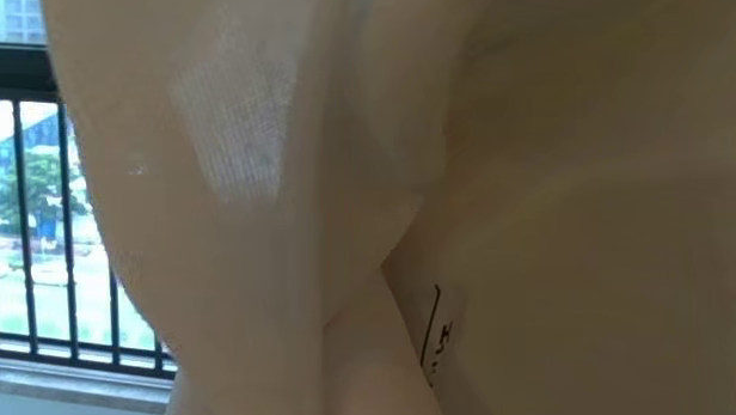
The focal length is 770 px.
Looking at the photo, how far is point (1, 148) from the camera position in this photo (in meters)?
1.897

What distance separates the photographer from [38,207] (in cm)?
195.3

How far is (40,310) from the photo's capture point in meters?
2.052

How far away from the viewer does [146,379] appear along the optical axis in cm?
207.8

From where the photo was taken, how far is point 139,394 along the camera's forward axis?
2.031 metres

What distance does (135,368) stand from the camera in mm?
2100

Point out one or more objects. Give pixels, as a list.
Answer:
- fabric (221,129)

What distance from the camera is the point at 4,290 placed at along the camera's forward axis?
2029 millimetres
